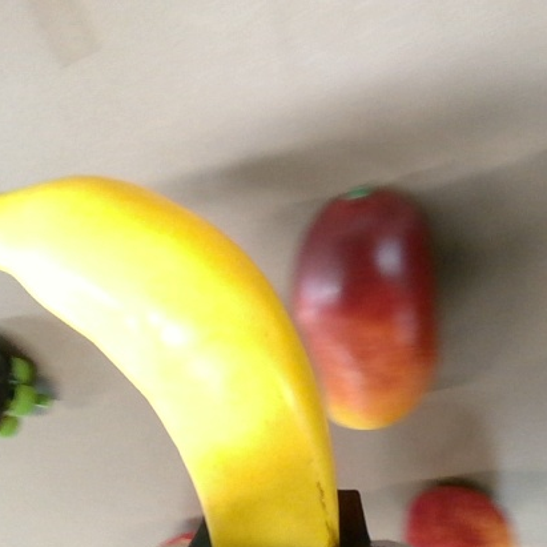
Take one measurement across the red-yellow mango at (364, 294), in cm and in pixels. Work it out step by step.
True size ≈ 11.2 cm
Endpoints: (361, 196), (369, 428)
Size in the image = √((369 − 361)² + (428 − 196)²) = 232 px
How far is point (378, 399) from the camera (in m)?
0.242
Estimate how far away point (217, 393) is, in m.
0.101
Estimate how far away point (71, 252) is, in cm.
9.8
